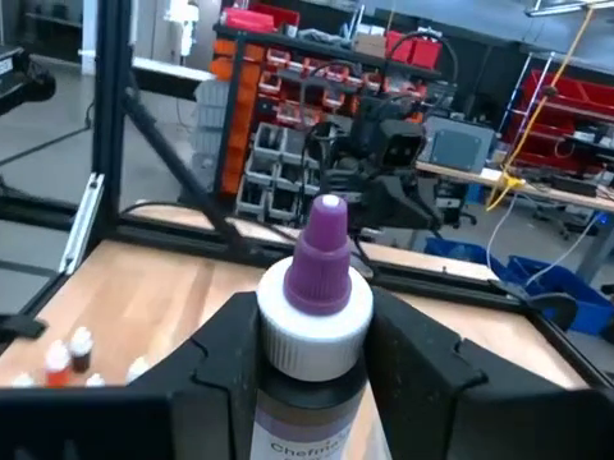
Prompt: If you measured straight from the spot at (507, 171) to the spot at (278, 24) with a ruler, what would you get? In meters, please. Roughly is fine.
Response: 1.53

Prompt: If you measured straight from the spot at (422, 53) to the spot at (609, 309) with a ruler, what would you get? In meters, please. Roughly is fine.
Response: 1.78

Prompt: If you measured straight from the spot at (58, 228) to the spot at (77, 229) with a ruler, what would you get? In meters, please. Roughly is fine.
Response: 0.10

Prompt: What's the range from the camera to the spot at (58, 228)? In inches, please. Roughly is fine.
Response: 24

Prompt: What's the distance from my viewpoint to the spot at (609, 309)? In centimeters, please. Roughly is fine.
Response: 247

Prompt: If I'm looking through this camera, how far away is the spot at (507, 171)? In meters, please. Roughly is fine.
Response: 2.35

